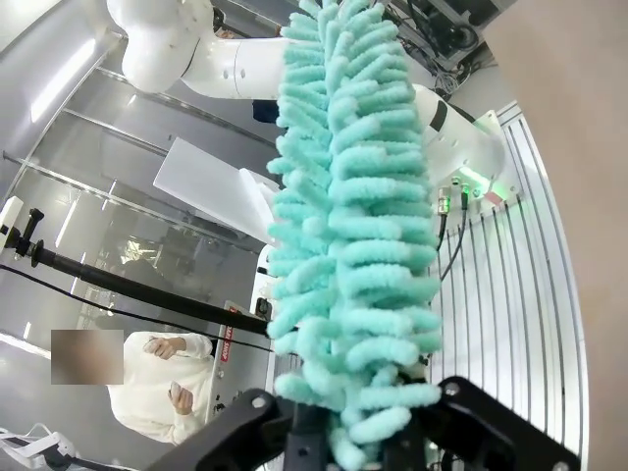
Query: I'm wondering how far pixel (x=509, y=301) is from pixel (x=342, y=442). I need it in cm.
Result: Approx. 45.1 centimeters.
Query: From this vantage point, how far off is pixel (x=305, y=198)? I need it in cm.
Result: Approx. 11.0 centimeters.
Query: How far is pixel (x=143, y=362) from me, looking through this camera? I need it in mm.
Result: Approx. 1141 millimeters.
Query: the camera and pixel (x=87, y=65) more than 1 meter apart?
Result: Yes.
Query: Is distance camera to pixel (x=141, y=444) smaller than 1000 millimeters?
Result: No.
